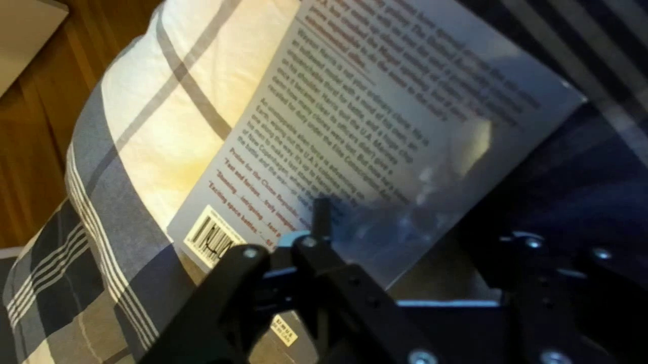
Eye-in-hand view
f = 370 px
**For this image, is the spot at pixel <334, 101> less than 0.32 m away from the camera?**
yes

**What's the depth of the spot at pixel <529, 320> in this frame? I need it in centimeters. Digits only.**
8.0

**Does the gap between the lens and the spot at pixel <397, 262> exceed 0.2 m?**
no

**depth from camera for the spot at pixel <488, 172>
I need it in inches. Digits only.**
5.4

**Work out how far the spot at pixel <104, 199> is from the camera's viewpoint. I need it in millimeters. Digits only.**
262

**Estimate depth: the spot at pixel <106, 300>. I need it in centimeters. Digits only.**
46.8

